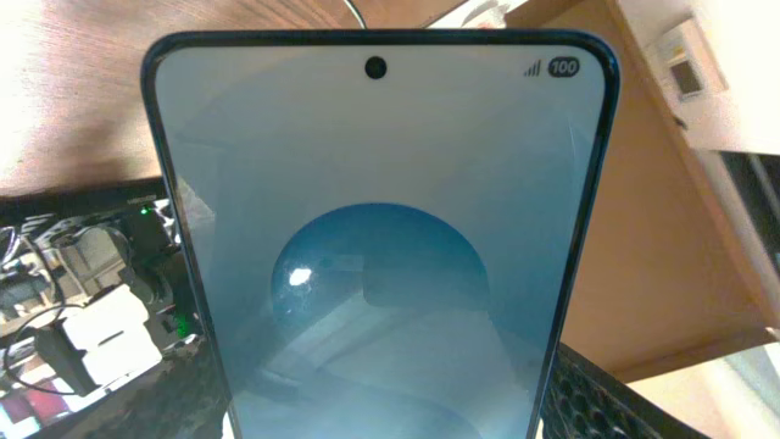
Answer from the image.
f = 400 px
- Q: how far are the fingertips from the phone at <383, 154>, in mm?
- 53 millimetres
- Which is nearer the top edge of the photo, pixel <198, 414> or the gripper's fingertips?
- the gripper's fingertips
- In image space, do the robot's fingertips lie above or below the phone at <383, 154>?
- below
